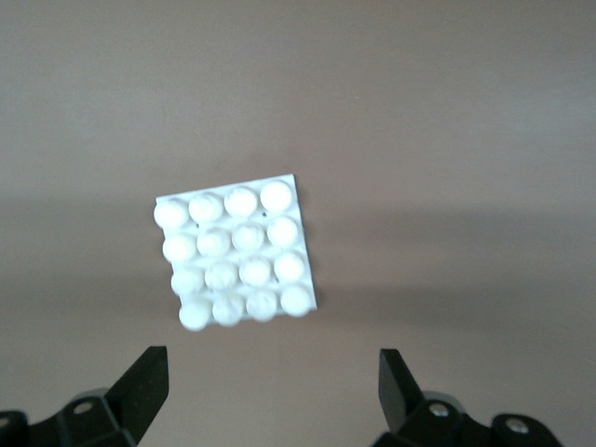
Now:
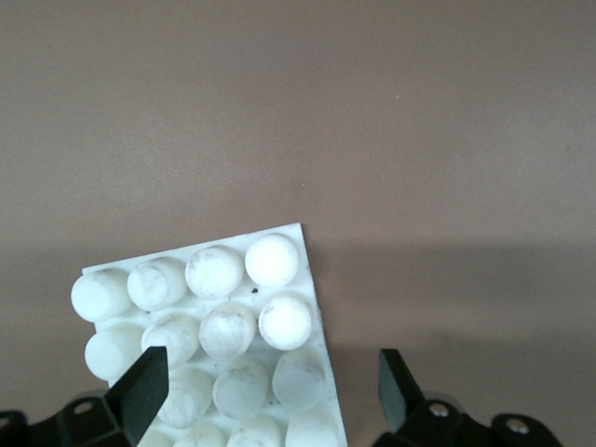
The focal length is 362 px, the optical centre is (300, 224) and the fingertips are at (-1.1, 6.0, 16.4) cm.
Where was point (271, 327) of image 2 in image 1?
[274, 233]
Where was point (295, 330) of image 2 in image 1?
[288, 235]
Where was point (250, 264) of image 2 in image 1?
[263, 198]
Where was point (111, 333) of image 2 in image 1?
[179, 236]
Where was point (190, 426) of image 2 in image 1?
[225, 291]
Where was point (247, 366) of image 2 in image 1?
[259, 258]
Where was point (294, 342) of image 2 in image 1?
[287, 243]
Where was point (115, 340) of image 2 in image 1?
[181, 241]
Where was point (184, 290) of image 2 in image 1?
[222, 213]
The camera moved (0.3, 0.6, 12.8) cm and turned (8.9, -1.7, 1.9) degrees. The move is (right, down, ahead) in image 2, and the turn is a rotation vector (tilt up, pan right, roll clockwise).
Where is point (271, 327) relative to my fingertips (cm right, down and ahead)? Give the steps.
Match in image 1: (274, 233)
Lens distortion: small
With the camera's turn undone = (274, 233) rotated by (-8.9, 1.7, -1.9) degrees = (286, 291)
Shift in y = 291 - 327 = -36 px
Pixels from centre = 291 - 224 = 67 px
Depth = (focal length · move down - pixels from centre · move ahead) / shift = (362 · 0.6 - 67 · 12.8) / (-36) = (217.2 - 857.6) / (-36) = -640.4 / (-36) = 17.8 cm
Right of the camera = (x - centre x) · depth / focal length = (271 - 300) · 17.8 / 362 = -1.4 cm
Down from the camera = (y - centre y) · depth / focal length = (327 - 224) · 17.8 / 362 = 5.1 cm
From the fingertips = (right, down, depth) - fingertips = (-1.4, 5.1, 17.8) - (-1.1, 6.0, 16.4) = (-0.3, -0.9, 1.4) cm
Is that point where the fingertips would close? no
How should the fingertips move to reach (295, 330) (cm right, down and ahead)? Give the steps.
Match in image 1: (288, 235)
Lens distortion: small
With the camera's turn undone = (288, 235) rotated by (-8.9, 1.7, -1.9) degrees = (300, 292)
Shift in y = 292 - 330 = -38 px
Pixels from centre = 292 - 224 = 68 px
Depth = (focal length · move down - pixels from centre · move ahead) / shift = (362 · 0.6 - 68 · 12.8) / (-38) = (217.2 - 870.4) / (-38) = -653.2 / (-38) = 17.2 cm
Right of the camera = (x - centre x) · depth / focal length = (295 - 300) · 17.2 / 362 = -0.2 cm
Down from the camera = (y - centre y) · depth / focal length = (330 - 224) · 17.2 / 362 = 5.0 cm
From the fingertips = (right, down, depth) - fingertips = (-0.2, 5.0, 17.2) - (-1.1, 6.0, 16.4) = (0.9, -1.0, 0.8) cm
Is that point where the fingertips would close? maybe
